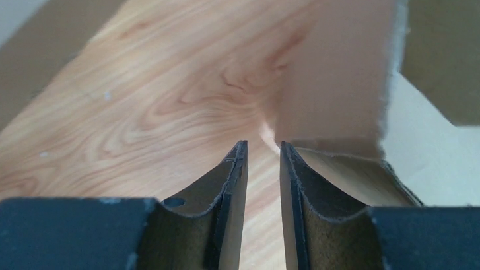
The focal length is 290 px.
Lateral offset, tool tip to the cardboard at 43,45 (mm)? No need to be exact.
left by 145
How far must I push the gripper forward so the fingertips line up with the cardboard at 43,45 (mm)? No need to be exact.
71
